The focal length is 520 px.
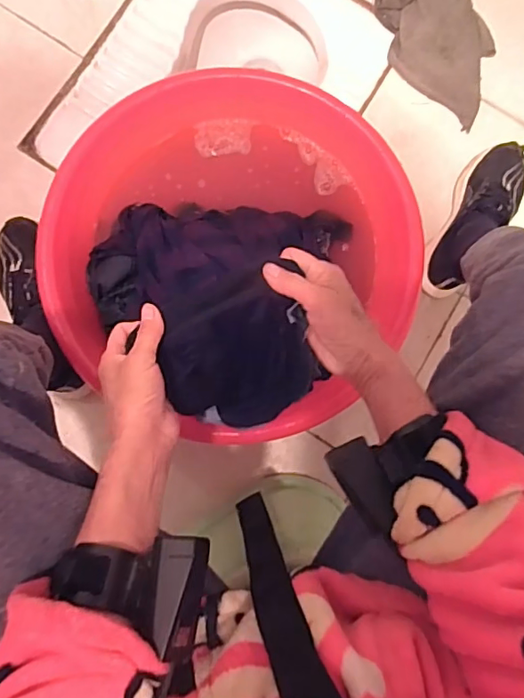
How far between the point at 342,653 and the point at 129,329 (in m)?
0.294

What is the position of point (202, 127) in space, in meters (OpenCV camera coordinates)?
(-0.085, -0.317, 0.720)

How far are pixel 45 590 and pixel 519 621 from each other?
0.286 m

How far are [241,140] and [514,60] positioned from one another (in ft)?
1.677

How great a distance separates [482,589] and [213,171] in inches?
23.87

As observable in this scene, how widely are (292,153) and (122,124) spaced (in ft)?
0.777

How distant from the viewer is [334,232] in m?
0.742

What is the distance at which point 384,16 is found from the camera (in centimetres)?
83.0

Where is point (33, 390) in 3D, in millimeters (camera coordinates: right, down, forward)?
(-160, 27, 378)

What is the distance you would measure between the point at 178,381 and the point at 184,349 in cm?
2.9

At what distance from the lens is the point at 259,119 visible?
2.374 ft

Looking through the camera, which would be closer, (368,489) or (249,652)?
(249,652)

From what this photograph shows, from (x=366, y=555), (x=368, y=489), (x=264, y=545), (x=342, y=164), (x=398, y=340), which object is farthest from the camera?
(x=342, y=164)

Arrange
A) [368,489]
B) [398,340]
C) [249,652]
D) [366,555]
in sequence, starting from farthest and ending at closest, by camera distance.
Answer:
[398,340] → [366,555] → [368,489] → [249,652]

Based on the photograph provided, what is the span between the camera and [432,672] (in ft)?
1.138

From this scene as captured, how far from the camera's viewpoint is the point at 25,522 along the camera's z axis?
34.5 centimetres

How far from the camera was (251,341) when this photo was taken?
48.7 cm

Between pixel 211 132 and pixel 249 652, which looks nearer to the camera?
pixel 249 652

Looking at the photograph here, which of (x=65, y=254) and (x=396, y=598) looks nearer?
(x=396, y=598)

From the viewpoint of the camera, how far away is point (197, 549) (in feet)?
1.165

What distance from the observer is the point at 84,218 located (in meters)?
0.693

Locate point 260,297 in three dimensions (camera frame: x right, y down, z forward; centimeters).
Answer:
(-0.1, -4.6, 44.8)

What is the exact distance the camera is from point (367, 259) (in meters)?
0.739
